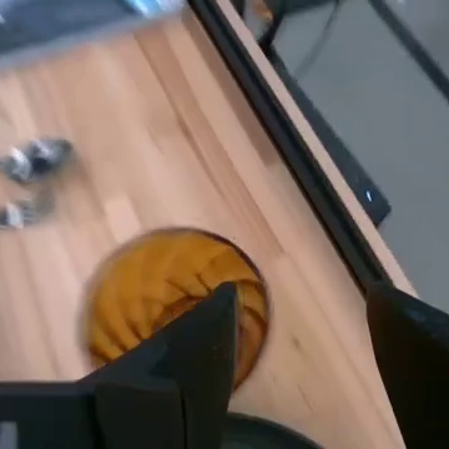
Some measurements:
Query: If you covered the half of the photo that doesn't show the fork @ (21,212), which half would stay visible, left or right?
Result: Left.
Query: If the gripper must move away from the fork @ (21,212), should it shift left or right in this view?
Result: Right.
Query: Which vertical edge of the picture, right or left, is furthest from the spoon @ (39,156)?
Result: Right.
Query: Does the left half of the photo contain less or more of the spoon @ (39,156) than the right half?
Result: More.
